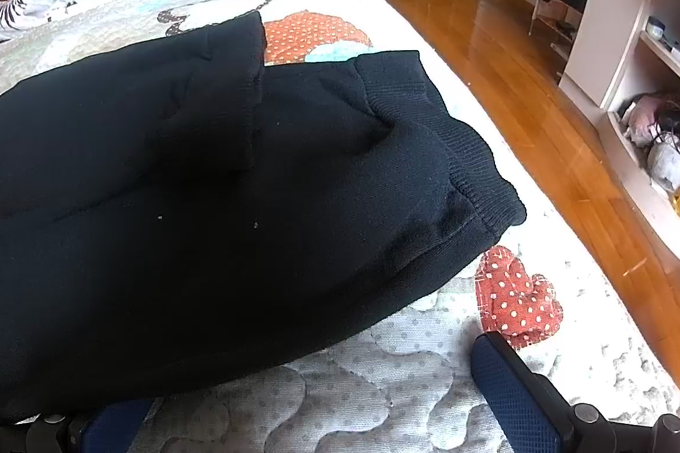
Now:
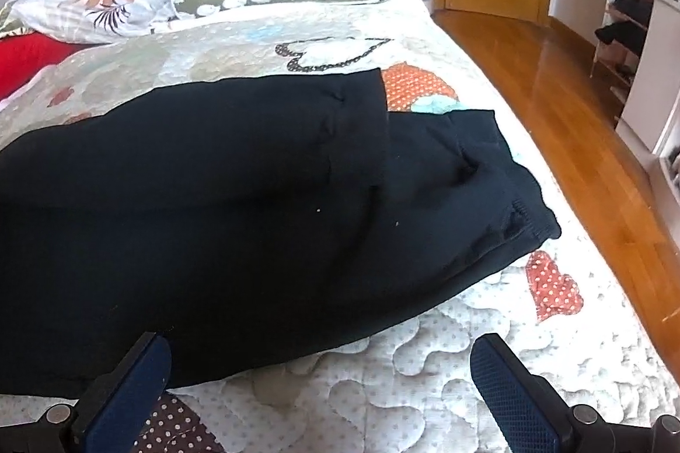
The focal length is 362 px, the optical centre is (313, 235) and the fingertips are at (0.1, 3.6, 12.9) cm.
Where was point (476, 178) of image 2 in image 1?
[392, 142]
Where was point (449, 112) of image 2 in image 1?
[354, 58]
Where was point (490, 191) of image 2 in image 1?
[415, 160]
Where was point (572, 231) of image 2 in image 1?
[538, 207]
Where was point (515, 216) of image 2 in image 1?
[456, 198]
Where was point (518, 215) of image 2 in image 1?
[459, 196]
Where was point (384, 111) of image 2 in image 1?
[259, 64]
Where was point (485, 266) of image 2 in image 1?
[418, 276]
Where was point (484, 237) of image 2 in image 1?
[410, 234]
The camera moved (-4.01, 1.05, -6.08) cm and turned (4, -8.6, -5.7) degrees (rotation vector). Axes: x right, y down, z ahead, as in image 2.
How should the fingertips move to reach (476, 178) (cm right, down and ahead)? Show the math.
In image 1: (392, 142)
Lens distortion: too large to triangulate
Depth ≈ 18.1 cm
Right of the camera ≈ 8.8 cm
Down from the camera ≈ -3.1 cm
From the fingertips = (right, down, depth) − fingertips = (8.8, -3.1, 18.1) − (0.1, 3.6, 12.9) = (8.7, -6.7, 5.2) cm
Would the fingertips close on that exact spot? no
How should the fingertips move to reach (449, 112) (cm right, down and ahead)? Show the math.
In image 1: (354, 58)
Lens distortion: too large to triangulate
Depth ≈ 22.7 cm
Right of the camera ≈ 9.3 cm
Down from the camera ≈ -8.5 cm
From the fingertips = (right, down, depth) − fingertips = (9.3, -8.5, 22.7) − (0.1, 3.6, 12.9) = (9.2, -12.1, 9.8) cm
Would the fingertips close on that exact spot? no
